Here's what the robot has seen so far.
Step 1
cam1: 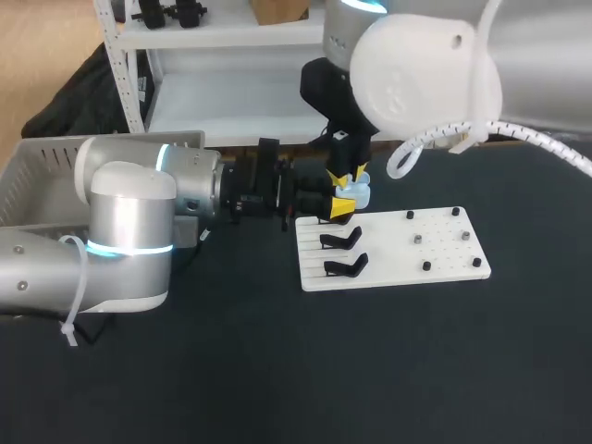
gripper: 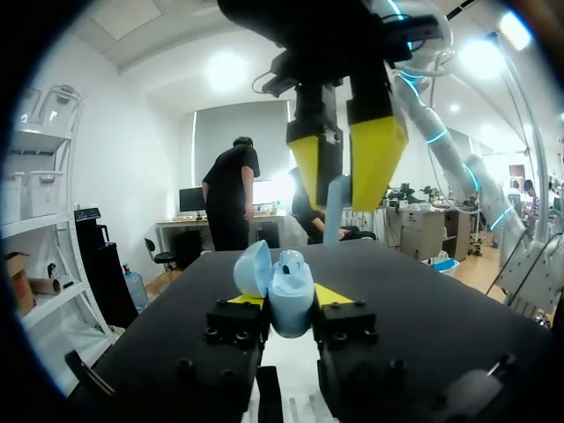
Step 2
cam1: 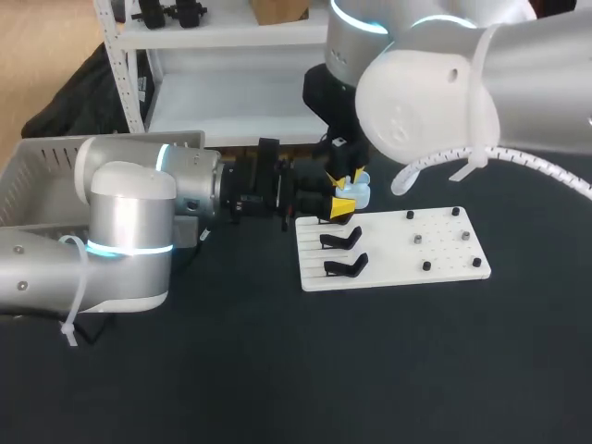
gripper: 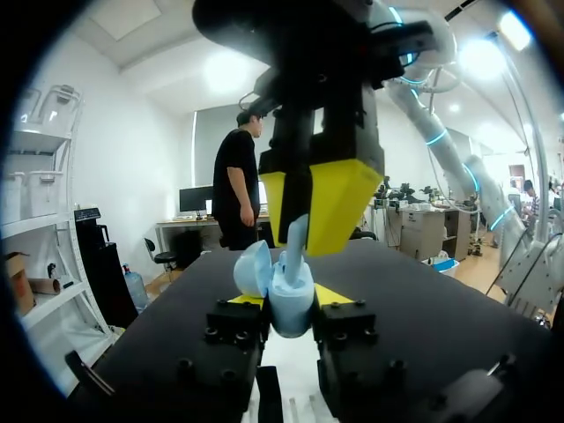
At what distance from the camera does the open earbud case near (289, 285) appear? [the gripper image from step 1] Approx. 0.3 ft
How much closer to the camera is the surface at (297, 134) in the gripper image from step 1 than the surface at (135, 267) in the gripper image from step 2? 4.5 ft
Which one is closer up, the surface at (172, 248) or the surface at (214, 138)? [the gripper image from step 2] The surface at (172, 248)
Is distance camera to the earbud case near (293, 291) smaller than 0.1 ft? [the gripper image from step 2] No
